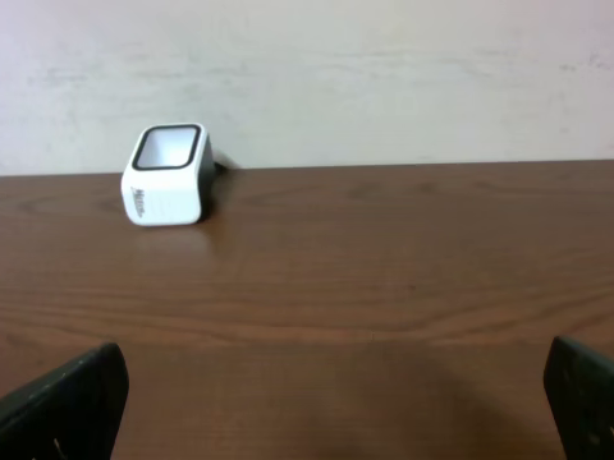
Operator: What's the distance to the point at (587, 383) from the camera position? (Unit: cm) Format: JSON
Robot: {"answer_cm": 7.8}
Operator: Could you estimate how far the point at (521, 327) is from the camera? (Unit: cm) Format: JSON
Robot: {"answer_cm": 31.6}
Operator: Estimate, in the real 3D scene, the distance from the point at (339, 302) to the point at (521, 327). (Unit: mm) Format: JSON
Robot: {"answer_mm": 147}
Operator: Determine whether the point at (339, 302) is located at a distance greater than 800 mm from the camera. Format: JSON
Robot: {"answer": false}
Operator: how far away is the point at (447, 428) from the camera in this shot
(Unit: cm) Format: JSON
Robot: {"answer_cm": 25.2}
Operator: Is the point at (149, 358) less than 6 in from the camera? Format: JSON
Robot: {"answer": false}
